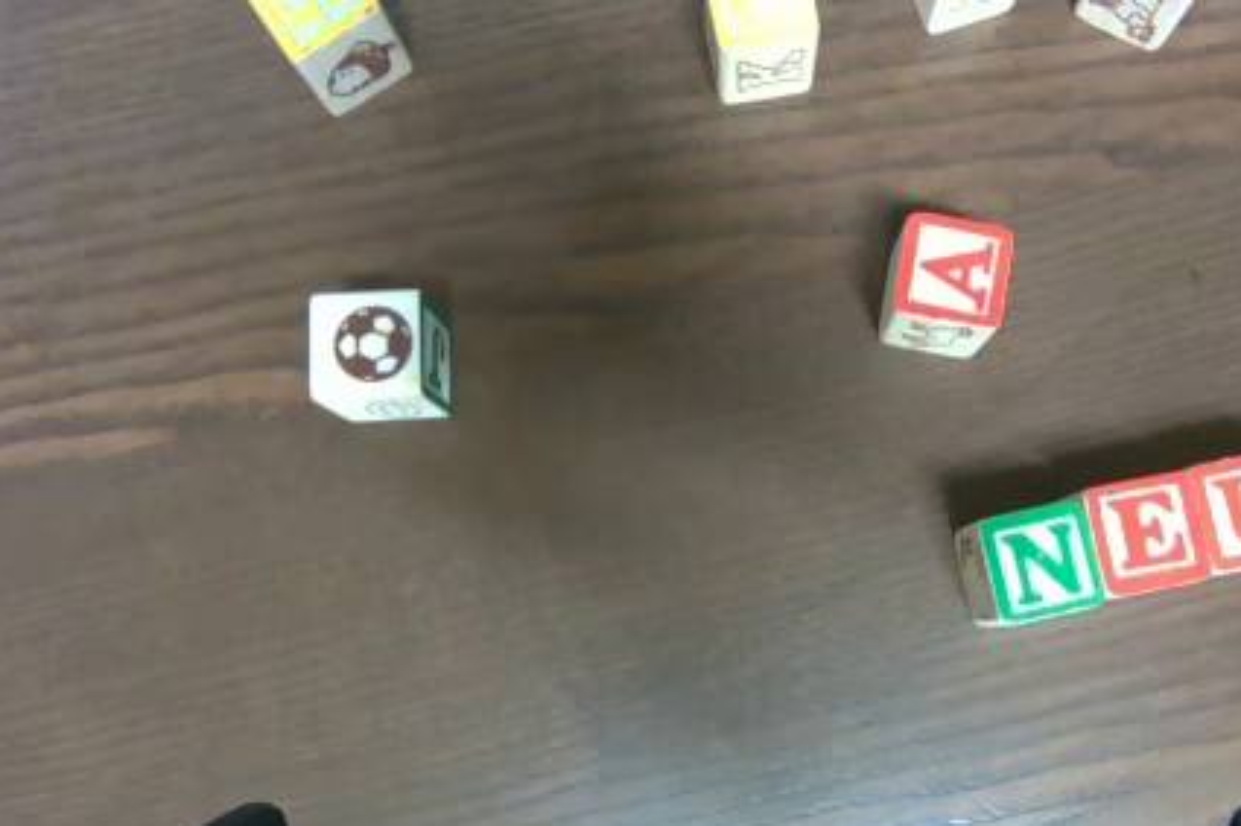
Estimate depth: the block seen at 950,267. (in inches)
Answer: Estimated at 10.2 in.
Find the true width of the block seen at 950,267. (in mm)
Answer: Looks like 33 mm.
